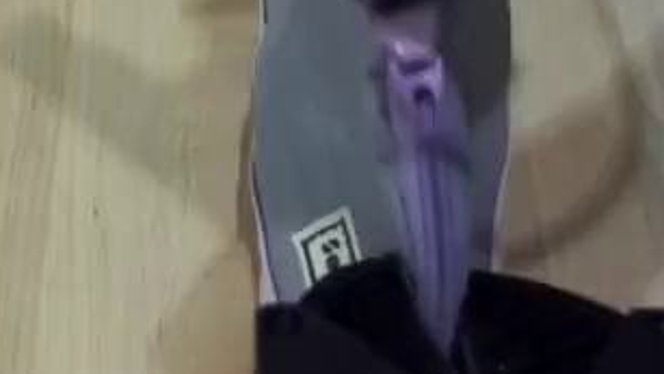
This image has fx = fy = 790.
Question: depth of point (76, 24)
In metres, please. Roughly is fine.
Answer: I'd estimate 0.32 m.

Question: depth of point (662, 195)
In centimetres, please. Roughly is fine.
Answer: I'd estimate 31 cm.

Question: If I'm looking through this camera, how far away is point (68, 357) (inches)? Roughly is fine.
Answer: Maybe 10 in.

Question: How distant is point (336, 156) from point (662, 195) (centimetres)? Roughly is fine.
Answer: Straight line: 16 cm.

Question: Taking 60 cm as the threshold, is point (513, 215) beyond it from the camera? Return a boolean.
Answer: false

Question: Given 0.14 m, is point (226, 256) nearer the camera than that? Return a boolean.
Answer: false

